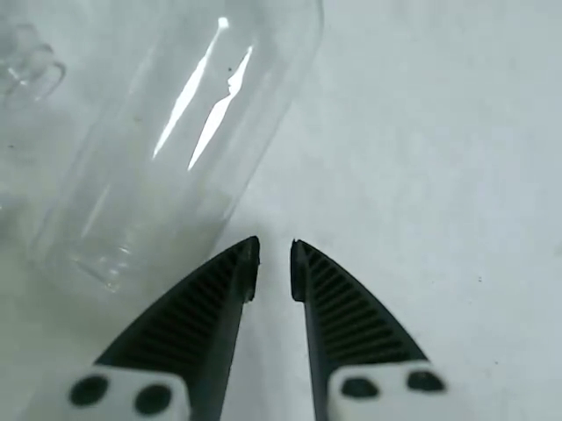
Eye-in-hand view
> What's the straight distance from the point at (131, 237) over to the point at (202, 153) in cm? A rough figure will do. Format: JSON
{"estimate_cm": 4}
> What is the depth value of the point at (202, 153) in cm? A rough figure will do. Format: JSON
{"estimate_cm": 14}
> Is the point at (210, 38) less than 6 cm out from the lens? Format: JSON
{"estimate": false}
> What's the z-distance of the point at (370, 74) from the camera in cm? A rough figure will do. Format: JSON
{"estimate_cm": 14}
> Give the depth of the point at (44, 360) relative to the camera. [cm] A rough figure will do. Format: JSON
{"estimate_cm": 14}
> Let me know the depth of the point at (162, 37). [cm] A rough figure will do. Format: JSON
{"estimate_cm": 13}
